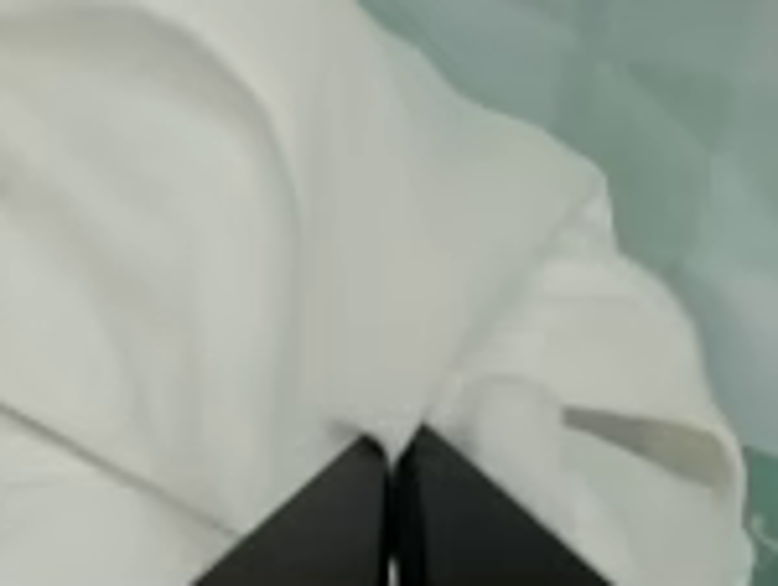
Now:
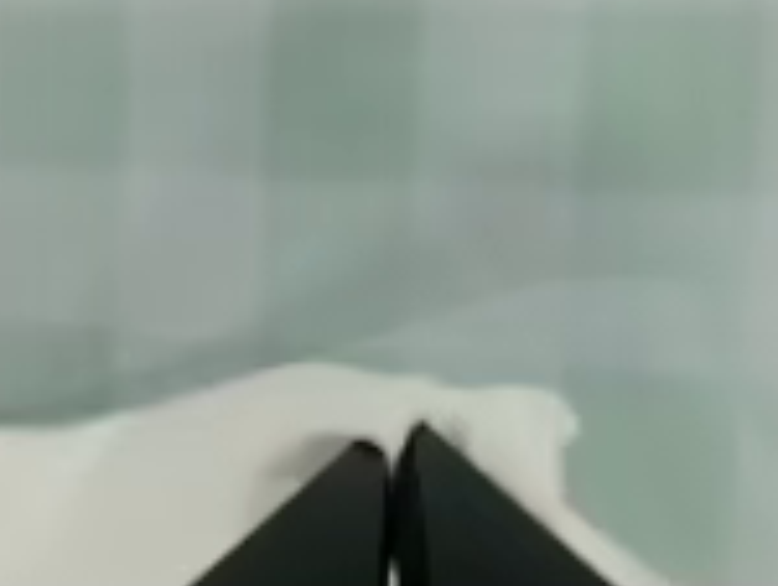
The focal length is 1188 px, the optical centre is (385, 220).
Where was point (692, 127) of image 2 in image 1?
out of view
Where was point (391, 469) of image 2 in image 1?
on the gripper
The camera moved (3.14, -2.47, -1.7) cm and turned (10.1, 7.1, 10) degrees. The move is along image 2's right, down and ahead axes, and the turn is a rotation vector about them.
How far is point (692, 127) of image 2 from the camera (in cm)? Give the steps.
In image 1: out of view, so can't triangulate
Estimated depth: about 27.3 cm
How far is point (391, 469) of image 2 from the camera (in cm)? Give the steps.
In image 1: it moves with the camera, so can't triangulate
Estimated depth: about 17.4 cm
